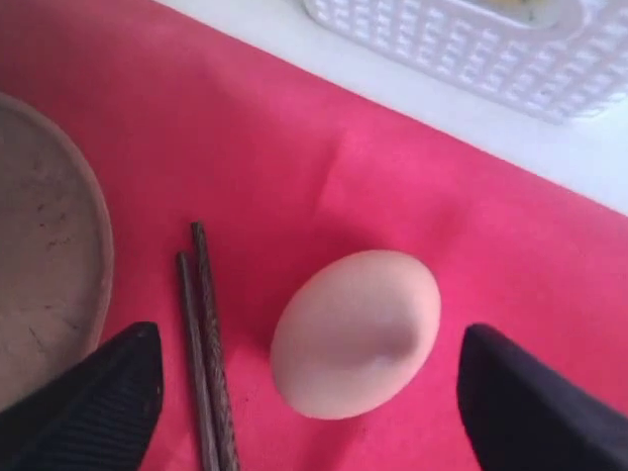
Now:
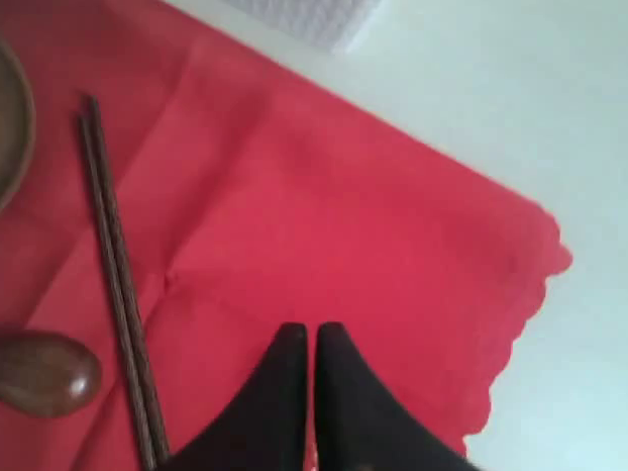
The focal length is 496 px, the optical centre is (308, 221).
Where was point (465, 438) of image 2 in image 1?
out of view
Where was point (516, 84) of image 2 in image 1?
out of view
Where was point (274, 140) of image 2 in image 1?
[483, 282]
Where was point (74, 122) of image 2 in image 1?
[171, 263]
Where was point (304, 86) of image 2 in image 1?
[531, 187]
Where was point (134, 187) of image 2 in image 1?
[257, 365]
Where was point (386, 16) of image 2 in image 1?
out of view
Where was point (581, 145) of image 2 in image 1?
out of view
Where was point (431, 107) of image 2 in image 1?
out of view
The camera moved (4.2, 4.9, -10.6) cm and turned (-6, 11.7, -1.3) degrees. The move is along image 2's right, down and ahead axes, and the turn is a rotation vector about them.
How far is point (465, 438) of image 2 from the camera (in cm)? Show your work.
Same point in image 1: out of view, so can't triangulate
Estimated depth ≈ 29.0 cm
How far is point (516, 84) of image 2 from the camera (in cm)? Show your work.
Same point in image 1: out of view, so can't triangulate
Estimated depth ≈ 32.3 cm
